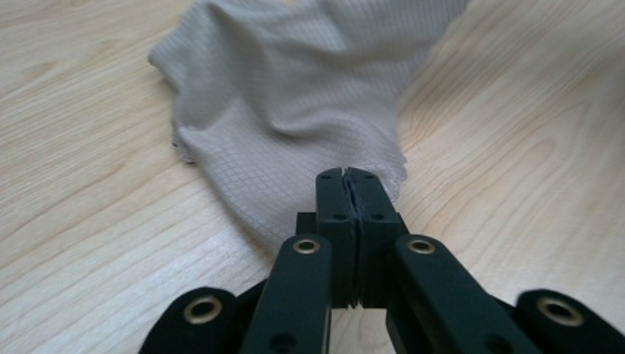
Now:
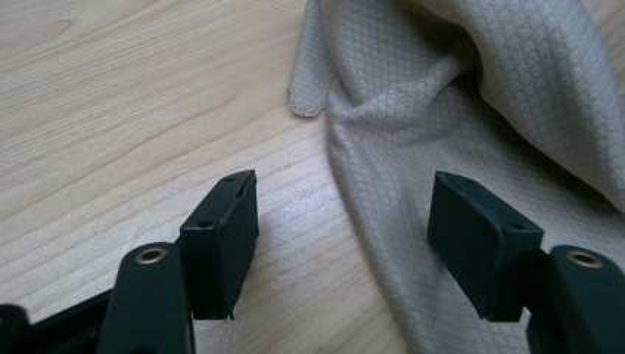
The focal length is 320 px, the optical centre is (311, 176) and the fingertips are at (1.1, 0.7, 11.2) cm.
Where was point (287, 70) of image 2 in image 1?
[173, 132]
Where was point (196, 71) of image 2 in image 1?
[85, 142]
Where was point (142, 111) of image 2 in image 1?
[29, 188]
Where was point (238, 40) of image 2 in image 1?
[126, 107]
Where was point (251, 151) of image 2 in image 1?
[138, 215]
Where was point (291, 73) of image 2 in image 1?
[176, 135]
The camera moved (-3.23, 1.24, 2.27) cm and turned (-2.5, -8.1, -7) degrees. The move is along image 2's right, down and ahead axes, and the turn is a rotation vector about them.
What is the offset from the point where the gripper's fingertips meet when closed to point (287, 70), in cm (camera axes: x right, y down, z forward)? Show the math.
In image 1: (173, 132)
Lens distortion: small
With the camera's turn undone = (173, 132) rotated by (2.5, 8.1, 7) degrees = (230, 107)
Disparity in x = 230 - 287 = -57 px
Pixels from centre = 230 - 311 = -81 px
Depth = (focal length × move right - pixels from centre × move ahead) / disparity = (320 × (-3.23) - (-81) × 2.27) / (-57) = (-1033.6 - (-183.87)) / (-57) = -849.73 / (-57) = 14.9 cm
Right of the camera = (x - centre x) × depth / focal length = (287 - 311) × 14.9 / 320 = -1.1 cm
Down from the camera = (y - centre y) × depth / focal length = (70 - 176) × 14.9 / 320 = -4.9 cm
Offset = (right, down, depth) - fingertips = (-1.1, -4.9, 14.9) - (1.1, 0.7, 11.2) = (-2.2, -5.6, 3.7) cm
Would the fingertips close on that exact spot? no
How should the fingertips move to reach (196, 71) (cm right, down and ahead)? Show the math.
In image 1: (85, 142)
Lens distortion: small
With the camera's turn undone = (85, 142) rotated by (2.5, 8.1, 7) degrees = (152, 108)
Disparity in x = 152 - 196 = -44 px
Pixels from centre = 152 - 311 = -159 px
Depth = (focal length × move right - pixels from centre × move ahead) / disparity = (320 × (-3.23) - (-159) × 2.27) / (-44) = (-1033.6 - (-360.93)) / (-44) = -672.67 / (-44) = 15.3 cm
Right of the camera = (x - centre x) × depth / focal length = (196 - 311) × 15.3 / 320 = -5.5 cm
Down from the camera = (y - centre y) × depth / focal length = (71 - 176) × 15.3 / 320 = -5.0 cm
Offset = (right, down, depth) - fingertips = (-5.5, -5.0, 15.3) - (1.1, 0.7, 11.2) = (-6.6, -5.7, 4.1) cm
Would the fingertips close on that exact spot? no
